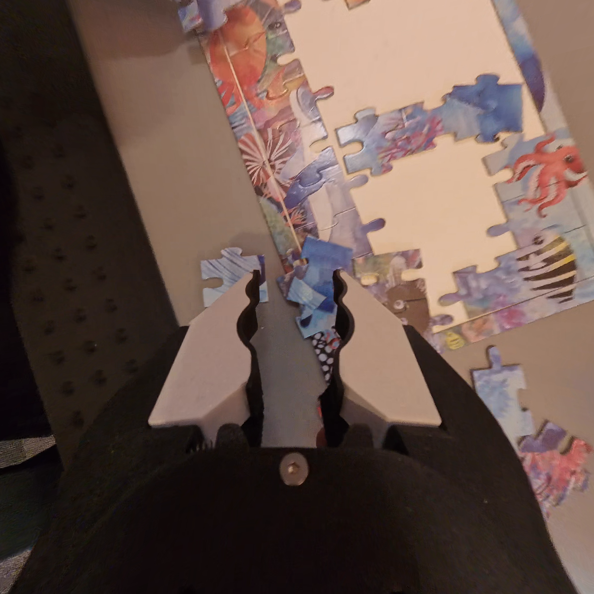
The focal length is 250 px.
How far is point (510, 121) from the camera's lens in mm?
174

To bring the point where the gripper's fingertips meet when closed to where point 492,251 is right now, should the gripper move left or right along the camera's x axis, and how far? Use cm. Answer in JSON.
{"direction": "right", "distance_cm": 13.6}

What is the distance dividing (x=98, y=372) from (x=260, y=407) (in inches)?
4.28

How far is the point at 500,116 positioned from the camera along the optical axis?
0.571 feet

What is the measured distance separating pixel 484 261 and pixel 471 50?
149mm

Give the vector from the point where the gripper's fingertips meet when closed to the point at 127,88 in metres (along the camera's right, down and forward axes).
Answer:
(-0.127, -0.140, 0.033)

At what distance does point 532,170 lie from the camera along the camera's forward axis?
0.566 feet

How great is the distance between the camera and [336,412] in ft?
0.580

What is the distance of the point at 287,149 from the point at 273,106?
0.033 m

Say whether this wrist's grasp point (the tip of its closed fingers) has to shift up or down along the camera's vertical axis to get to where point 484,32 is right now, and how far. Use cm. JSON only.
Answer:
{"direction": "up", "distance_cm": 17.2}

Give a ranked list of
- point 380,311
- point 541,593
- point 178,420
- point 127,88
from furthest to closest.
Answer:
point 127,88 > point 380,311 > point 178,420 > point 541,593

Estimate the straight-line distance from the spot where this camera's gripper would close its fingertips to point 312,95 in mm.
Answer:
133

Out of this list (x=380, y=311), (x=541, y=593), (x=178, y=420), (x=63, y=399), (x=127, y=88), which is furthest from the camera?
(x=127, y=88)

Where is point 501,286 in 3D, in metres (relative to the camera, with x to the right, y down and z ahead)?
(0.142, -0.007, 0.172)

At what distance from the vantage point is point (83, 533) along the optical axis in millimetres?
44

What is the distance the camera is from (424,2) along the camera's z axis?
0.581 ft

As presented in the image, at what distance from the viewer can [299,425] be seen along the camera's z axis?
178 millimetres

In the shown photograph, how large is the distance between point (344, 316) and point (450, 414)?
0.049m

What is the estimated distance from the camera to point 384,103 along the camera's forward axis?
0.178m

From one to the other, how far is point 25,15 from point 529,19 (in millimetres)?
346

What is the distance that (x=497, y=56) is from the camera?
175 mm

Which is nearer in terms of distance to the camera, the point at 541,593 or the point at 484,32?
the point at 541,593

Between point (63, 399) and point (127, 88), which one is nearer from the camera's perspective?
point (63, 399)

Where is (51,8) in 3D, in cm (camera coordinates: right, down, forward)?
(-17.1, -20.1, 17.4)

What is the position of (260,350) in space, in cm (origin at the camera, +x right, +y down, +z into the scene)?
(-2.6, 3.8, 18.0)

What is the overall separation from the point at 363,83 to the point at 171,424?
0.233m
